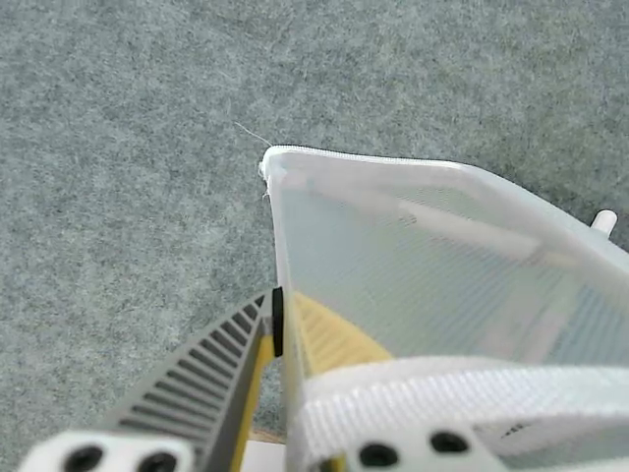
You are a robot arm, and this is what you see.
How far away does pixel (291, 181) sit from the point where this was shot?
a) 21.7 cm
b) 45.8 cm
a) 21.7 cm

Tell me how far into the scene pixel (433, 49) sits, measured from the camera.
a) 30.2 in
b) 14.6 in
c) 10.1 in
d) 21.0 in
c) 10.1 in

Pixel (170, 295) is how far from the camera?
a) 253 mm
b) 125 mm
a) 253 mm

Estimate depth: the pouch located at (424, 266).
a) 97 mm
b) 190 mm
b) 190 mm

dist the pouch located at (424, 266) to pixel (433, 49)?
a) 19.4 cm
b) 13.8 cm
b) 13.8 cm

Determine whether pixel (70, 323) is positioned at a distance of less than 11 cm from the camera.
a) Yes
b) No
b) No

